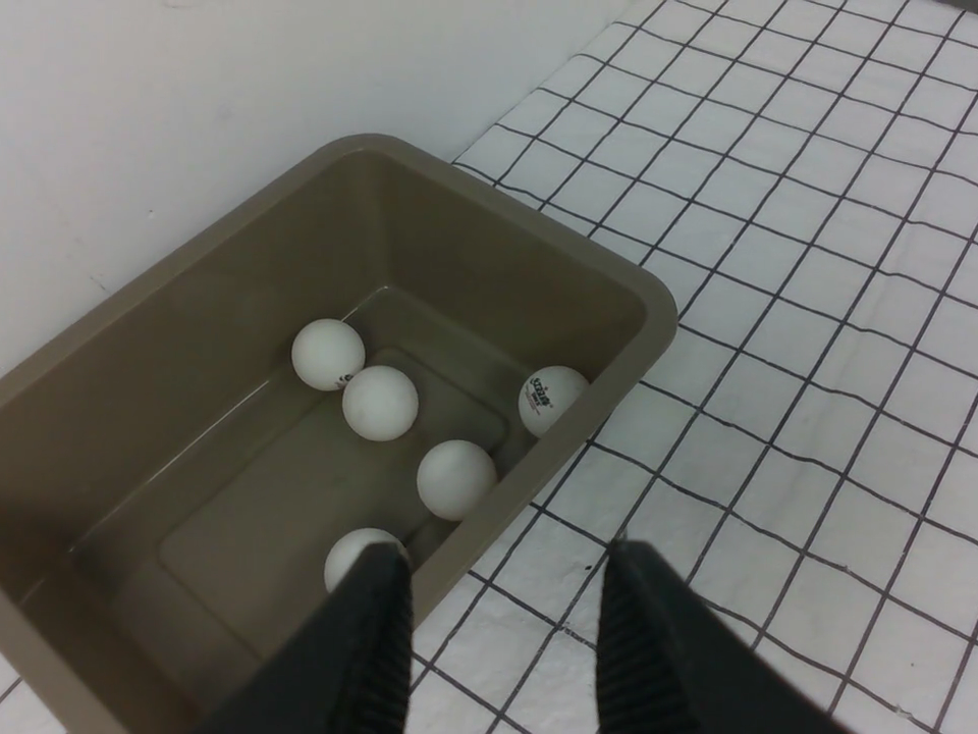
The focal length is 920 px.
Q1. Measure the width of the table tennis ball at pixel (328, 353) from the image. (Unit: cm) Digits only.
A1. 3.9

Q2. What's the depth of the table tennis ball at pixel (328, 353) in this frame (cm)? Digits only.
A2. 49.8

